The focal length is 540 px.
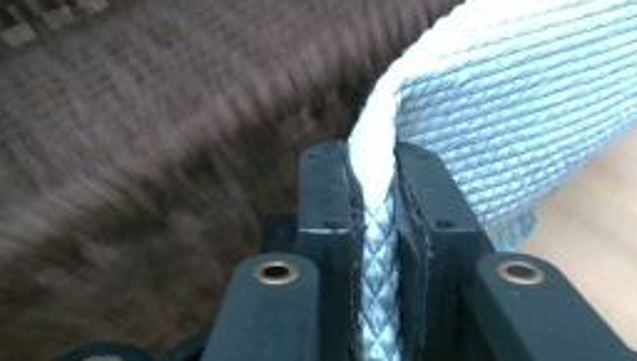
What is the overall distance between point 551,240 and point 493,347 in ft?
0.534

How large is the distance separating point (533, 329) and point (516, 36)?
78 millimetres

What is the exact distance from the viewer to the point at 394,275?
0.087 m

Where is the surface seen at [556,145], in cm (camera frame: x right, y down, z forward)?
(6.3, -0.9, 14.2)

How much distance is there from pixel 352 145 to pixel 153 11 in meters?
0.269

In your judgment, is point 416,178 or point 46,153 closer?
point 416,178

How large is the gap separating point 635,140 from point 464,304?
206 mm

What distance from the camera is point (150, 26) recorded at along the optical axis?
316 mm

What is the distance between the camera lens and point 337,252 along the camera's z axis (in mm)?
76

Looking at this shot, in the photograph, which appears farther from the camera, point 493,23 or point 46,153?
point 46,153

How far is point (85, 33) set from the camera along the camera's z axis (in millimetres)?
319

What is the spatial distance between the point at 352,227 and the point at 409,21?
6.5 centimetres

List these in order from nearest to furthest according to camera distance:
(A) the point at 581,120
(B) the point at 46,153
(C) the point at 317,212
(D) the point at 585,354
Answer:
(D) the point at 585,354 → (C) the point at 317,212 → (A) the point at 581,120 → (B) the point at 46,153

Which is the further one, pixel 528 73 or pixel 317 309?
pixel 528 73

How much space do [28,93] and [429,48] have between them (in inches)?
9.91

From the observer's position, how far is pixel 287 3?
0.314 m

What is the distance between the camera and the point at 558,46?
124 mm

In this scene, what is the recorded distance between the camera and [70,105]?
276 mm

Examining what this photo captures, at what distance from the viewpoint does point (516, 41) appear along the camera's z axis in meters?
0.118

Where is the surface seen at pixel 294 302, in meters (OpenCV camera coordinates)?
(-0.003, 0.014, 0.065)

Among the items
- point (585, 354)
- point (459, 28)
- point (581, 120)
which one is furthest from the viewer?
point (581, 120)

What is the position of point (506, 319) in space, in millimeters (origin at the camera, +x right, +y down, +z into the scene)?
(21, 15, 61)

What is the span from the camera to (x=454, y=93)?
0.117 m
